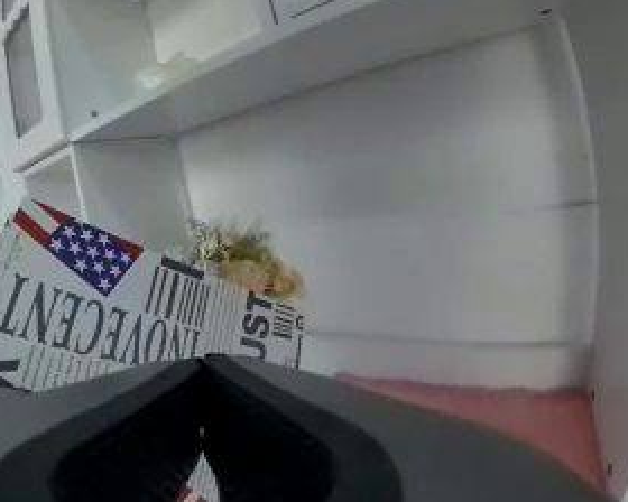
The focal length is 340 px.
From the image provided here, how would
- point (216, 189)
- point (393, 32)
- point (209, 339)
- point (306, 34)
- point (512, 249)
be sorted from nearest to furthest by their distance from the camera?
point (209, 339), point (306, 34), point (393, 32), point (512, 249), point (216, 189)

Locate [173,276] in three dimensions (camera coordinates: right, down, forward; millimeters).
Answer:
(-85, 18, 198)

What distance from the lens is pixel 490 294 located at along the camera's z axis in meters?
0.484

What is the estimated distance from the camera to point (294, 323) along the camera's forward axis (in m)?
0.293

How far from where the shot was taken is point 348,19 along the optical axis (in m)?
0.243

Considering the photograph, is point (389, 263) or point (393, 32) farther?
point (389, 263)

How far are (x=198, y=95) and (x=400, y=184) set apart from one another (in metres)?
0.303

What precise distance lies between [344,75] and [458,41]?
0.158 meters

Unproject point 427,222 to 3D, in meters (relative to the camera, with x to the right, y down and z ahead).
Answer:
(0.161, -0.037, 0.492)

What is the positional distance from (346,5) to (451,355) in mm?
488

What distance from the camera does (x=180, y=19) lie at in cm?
52.4

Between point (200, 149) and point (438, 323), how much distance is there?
1.686 ft

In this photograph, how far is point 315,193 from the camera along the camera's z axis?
1.793ft

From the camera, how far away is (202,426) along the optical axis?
3.99 inches

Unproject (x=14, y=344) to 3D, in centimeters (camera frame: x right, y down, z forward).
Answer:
(-13.2, 5.0, 11.6)

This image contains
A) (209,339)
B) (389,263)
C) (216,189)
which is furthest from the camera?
(216,189)

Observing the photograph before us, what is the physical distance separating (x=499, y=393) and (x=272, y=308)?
0.410 m

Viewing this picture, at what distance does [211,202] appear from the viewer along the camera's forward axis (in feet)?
2.097

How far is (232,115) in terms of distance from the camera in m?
0.559

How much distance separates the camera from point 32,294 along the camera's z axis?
4.94 inches

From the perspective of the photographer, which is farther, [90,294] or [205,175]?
[205,175]

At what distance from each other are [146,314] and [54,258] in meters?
0.062

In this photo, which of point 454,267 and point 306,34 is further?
point 454,267
